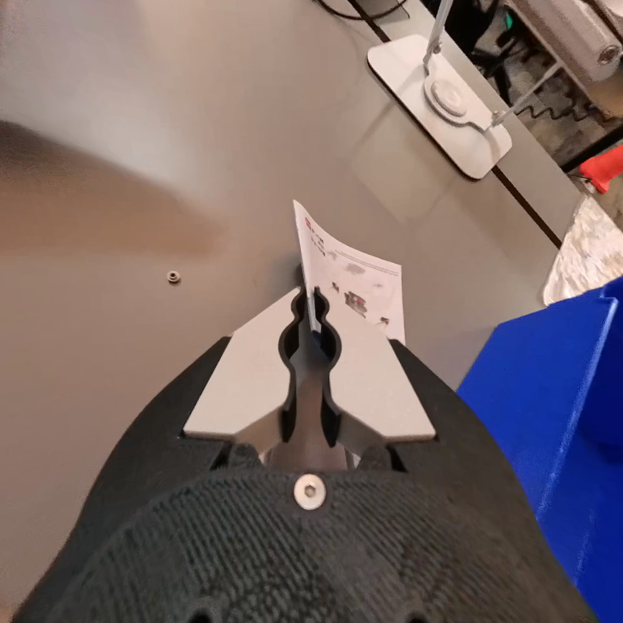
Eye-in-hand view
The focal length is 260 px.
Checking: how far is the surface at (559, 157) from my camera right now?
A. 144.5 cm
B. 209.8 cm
B.

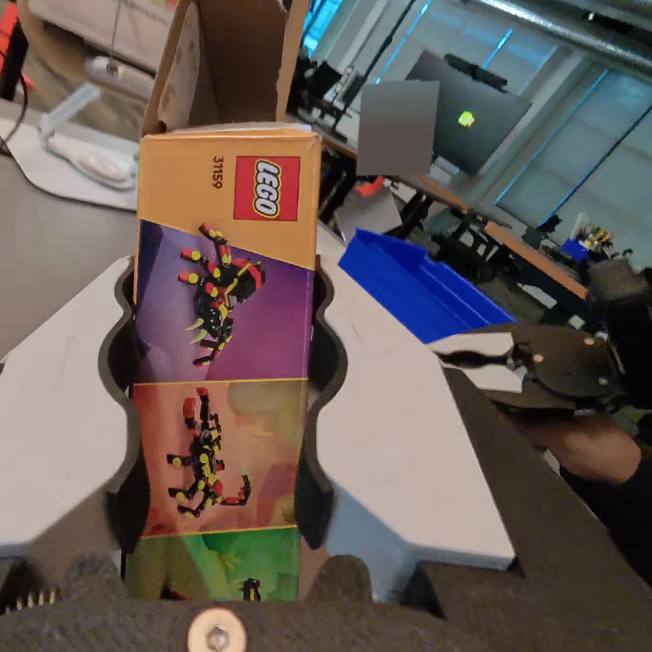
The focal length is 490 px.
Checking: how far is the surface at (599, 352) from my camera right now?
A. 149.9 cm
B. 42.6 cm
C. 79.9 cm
B.

